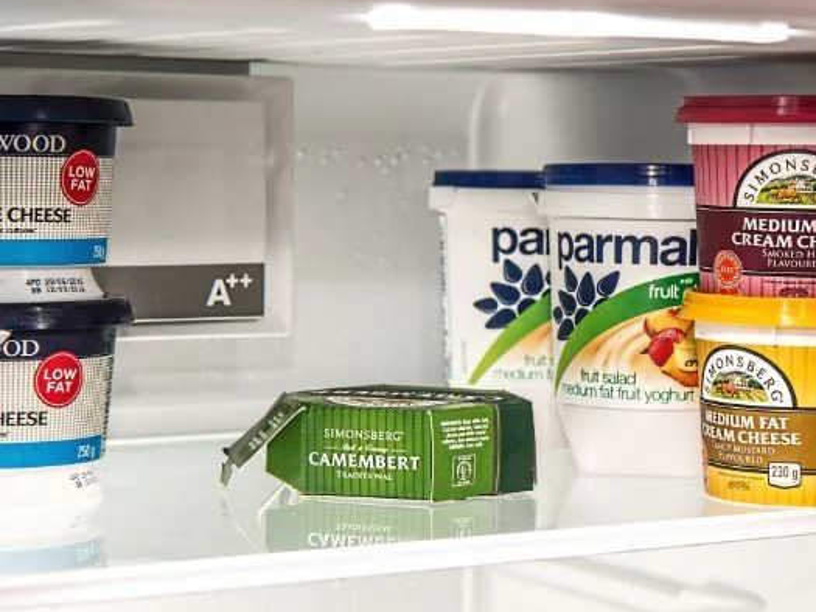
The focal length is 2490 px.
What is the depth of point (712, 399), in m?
0.978
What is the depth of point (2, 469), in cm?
94.1
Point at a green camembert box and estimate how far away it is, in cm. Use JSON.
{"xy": [395, 441], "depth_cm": 96.5}
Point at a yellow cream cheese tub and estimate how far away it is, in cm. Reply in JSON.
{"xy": [802, 395], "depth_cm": 95.7}
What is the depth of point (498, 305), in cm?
111.2
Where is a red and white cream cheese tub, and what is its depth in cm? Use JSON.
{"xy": [799, 191], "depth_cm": 94.9}
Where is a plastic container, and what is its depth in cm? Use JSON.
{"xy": [624, 316], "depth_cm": 102.4}
